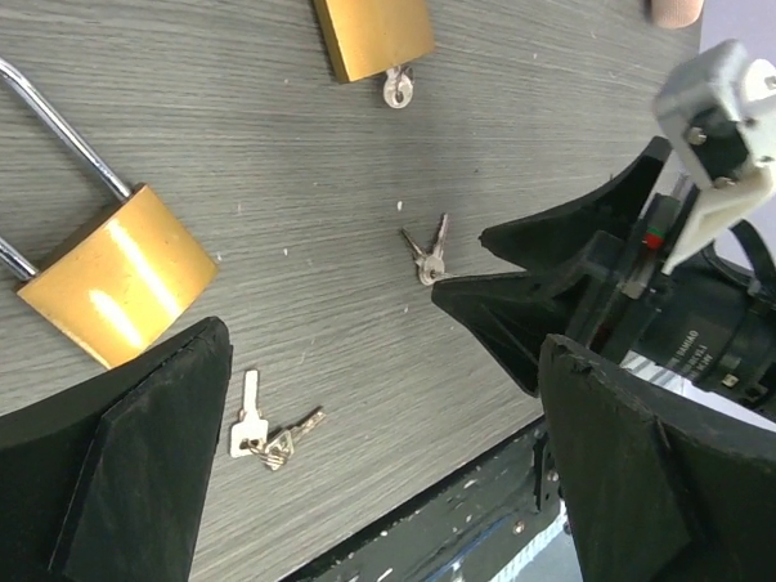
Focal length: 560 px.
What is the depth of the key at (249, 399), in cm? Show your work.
True size: about 4.0 cm
Edges: (249, 370), (249, 455)
Apparent size = 455 - 370 = 85 px
Depth = focal length * true size / apparent size = 560 * 4.0 / 85 = 26.4 cm
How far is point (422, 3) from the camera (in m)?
0.288
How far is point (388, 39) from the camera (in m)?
0.272
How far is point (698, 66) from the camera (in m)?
0.195
